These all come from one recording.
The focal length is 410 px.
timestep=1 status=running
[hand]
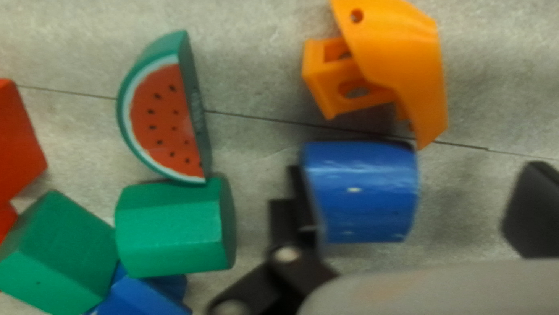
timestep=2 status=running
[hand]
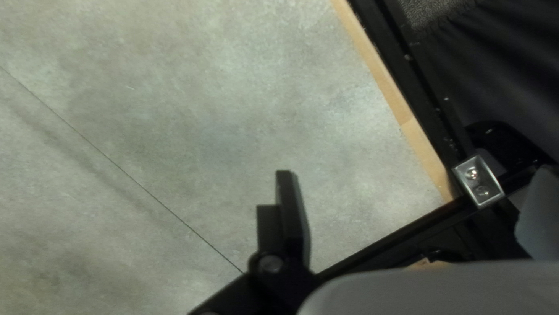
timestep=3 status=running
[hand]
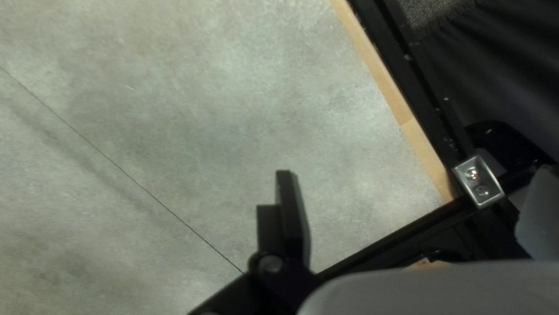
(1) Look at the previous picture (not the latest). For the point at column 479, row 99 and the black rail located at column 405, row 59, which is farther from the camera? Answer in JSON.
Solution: {"result": "point at column 479, row 99"}
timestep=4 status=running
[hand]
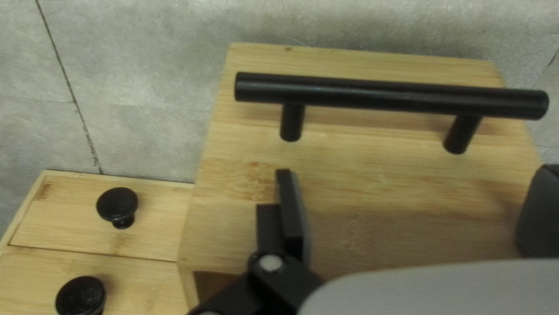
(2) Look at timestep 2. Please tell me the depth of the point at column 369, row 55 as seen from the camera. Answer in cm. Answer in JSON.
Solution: {"result_cm": 24.4}
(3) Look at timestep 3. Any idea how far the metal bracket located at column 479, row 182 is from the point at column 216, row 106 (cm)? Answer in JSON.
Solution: {"result_cm": 18.5}
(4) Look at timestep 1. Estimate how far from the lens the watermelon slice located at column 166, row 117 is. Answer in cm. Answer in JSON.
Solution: {"result_cm": 13.6}
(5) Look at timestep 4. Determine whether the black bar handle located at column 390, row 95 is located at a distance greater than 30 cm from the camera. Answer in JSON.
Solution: {"result": false}
